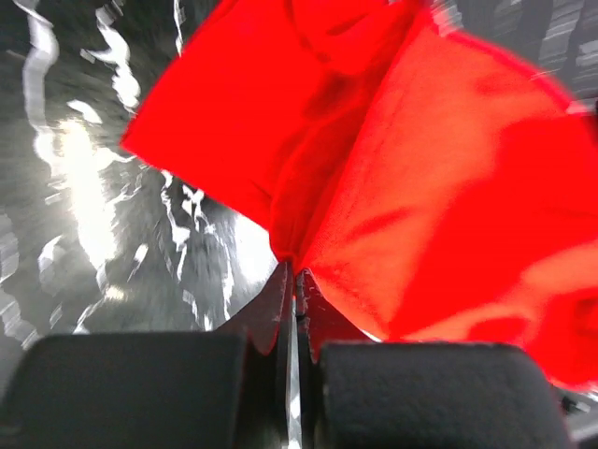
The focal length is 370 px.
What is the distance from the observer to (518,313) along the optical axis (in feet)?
0.652

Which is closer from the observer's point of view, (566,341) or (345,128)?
(345,128)

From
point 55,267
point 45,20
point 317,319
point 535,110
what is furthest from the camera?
point 535,110

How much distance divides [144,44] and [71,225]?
8.8 centimetres

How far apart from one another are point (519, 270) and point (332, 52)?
0.496 ft

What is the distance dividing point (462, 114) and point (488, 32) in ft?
0.162

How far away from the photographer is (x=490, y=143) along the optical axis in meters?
0.196

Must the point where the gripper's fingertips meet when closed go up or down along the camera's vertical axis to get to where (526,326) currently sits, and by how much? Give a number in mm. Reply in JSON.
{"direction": "down", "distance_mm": 35}

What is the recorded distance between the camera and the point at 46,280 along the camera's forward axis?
0.567ft

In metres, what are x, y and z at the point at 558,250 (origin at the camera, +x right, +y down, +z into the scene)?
(0.141, 0.012, 0.197)

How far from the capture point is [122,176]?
0.166m

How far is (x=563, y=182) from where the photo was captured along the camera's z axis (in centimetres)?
20.0

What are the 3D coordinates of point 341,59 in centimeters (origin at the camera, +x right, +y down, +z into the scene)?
(1.9, -7.7, 16.6)

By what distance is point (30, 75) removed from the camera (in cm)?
14.2

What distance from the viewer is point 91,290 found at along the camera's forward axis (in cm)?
18.1

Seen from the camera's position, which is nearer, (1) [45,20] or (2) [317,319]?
(2) [317,319]

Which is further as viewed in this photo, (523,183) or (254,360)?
(523,183)

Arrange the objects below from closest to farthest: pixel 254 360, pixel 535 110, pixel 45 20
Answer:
pixel 254 360, pixel 45 20, pixel 535 110

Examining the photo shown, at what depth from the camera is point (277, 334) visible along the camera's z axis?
0.255 feet

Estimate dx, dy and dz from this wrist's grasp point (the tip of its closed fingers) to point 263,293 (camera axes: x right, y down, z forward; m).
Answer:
(-0.009, 0.000, -0.041)

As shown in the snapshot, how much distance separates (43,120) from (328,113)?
0.399ft

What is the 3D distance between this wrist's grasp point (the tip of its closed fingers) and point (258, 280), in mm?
63

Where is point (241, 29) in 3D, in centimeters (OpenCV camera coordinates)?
(-2.5, -8.6, 15.7)

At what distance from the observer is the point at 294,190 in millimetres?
169

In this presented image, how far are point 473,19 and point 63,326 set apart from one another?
0.870ft

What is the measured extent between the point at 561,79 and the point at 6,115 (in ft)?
0.954

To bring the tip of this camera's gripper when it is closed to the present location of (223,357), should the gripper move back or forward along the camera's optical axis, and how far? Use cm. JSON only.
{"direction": "back", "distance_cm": 11.7}
